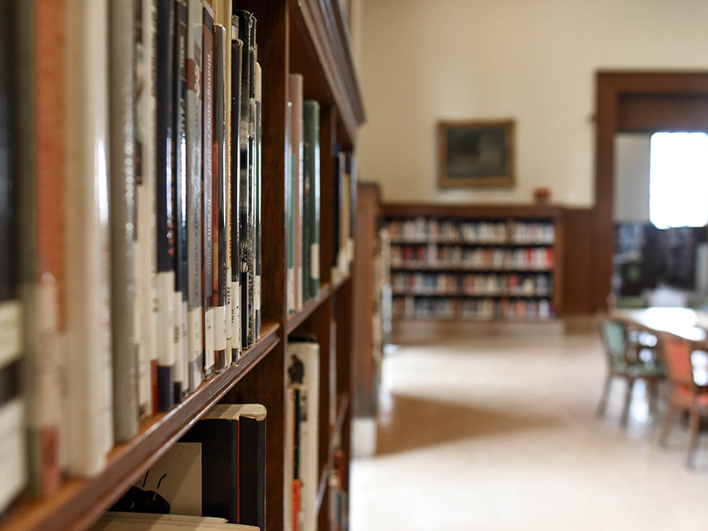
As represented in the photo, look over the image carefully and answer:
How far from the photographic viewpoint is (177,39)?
0.43 metres

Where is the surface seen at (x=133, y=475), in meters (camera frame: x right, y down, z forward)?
(-0.15, 0.14, 0.37)

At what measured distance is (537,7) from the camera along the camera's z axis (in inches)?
366

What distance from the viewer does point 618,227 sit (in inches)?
531

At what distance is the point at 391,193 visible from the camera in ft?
31.3

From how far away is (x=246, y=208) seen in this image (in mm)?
644

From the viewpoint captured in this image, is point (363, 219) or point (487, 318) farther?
point (487, 318)

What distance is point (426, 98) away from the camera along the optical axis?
9434 millimetres

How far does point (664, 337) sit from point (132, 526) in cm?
420

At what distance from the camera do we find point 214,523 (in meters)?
0.66

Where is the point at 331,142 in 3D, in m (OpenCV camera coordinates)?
(-0.06, -0.31, 1.38)

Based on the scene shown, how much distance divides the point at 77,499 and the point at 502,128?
9784 mm

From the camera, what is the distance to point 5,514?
261 millimetres

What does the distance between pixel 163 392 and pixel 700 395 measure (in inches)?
168

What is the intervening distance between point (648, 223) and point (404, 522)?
12.6m

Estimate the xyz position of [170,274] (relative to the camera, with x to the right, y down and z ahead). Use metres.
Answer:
(-0.14, 0.01, 0.42)

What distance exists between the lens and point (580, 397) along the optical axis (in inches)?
205

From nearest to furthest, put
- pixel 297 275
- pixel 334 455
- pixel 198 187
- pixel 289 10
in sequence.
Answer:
pixel 198 187 → pixel 289 10 → pixel 297 275 → pixel 334 455

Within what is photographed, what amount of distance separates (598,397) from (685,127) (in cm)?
668

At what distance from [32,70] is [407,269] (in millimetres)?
8959

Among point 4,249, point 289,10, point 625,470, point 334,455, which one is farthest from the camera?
point 625,470

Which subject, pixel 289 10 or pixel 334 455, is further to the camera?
pixel 334 455
